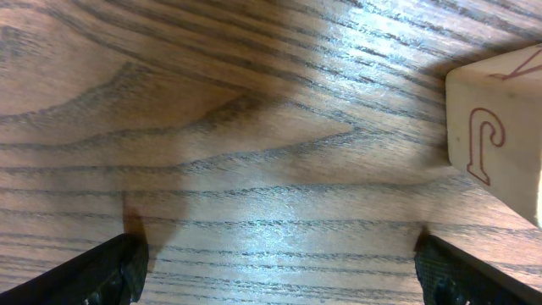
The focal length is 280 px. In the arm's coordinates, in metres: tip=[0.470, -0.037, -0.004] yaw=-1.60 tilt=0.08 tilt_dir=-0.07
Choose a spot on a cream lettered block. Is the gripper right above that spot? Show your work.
Cream lettered block: pixel (494, 87)
Spot straight below the gripper: (269, 248)
Gap right in the picture ≈ 0.045 m
Gap up in the picture ≈ 0.059 m
Picture right, in the arm's axes = (cos(yaw), sin(yaw)) = (cos(-1.60), sin(-1.60)) = (-0.029, -1.000)
Picture up, in the arm's axes = (-sin(yaw), cos(yaw)) = (1.000, -0.029)
Move = gap right · picture right + gap up · picture up = 0.045 · (-0.029, -1.000) + 0.059 · (1.000, -0.029) = (0.058, -0.047) m
New position = tip + move = (0.470, -0.037) + (0.058, -0.047) = (0.528, -0.084) m
Distance to move = √(0.058² + (-0.047)²) = 0.075 m
Lined up (within 0.02 m)? 0.075 ≥ 0.02, so no
